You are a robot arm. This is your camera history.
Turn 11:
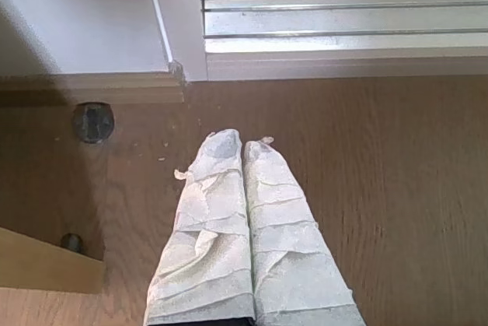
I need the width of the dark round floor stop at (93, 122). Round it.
Close to 6 cm.
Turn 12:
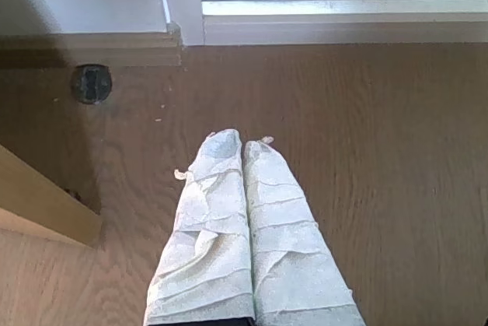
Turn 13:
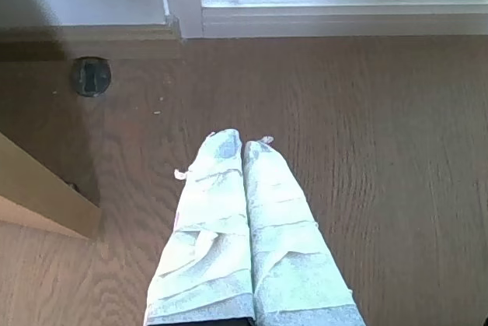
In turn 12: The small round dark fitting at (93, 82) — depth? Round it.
Around 76 cm.
